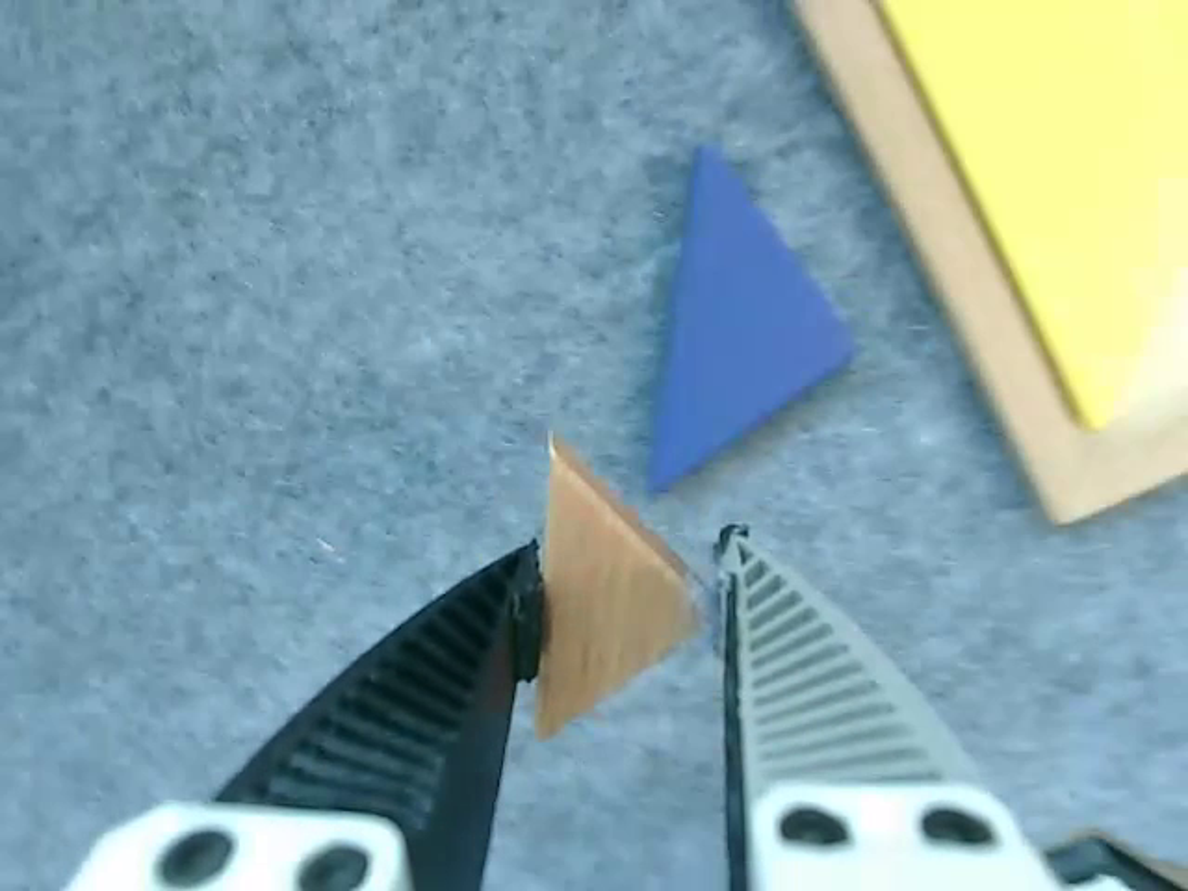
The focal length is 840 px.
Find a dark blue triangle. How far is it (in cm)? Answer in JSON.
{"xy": [756, 333], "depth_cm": 14.7}
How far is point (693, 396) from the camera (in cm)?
15.2
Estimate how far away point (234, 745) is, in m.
0.20
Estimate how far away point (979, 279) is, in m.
0.14
